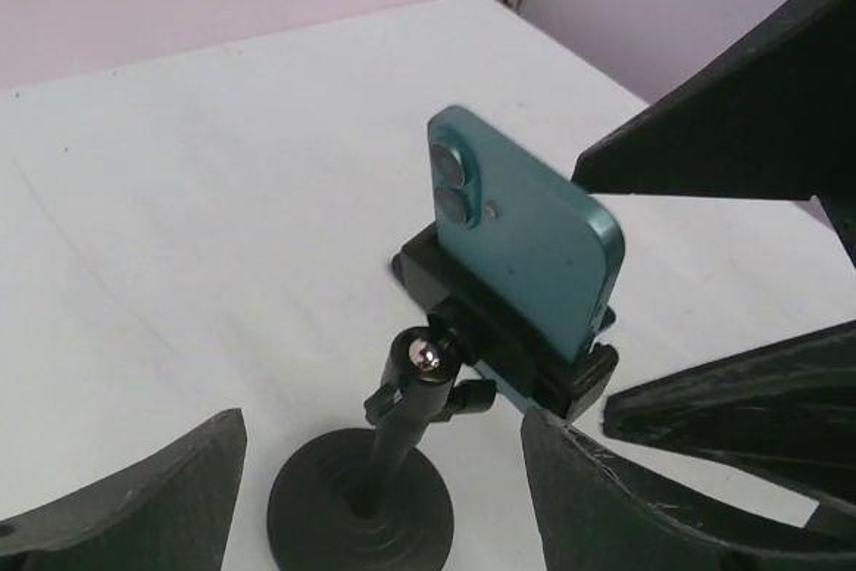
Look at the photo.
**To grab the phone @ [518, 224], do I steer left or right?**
Right.

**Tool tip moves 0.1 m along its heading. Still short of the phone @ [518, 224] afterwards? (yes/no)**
No.

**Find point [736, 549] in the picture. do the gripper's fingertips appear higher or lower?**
Higher.

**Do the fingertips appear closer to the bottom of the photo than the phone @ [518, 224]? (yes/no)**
Yes.

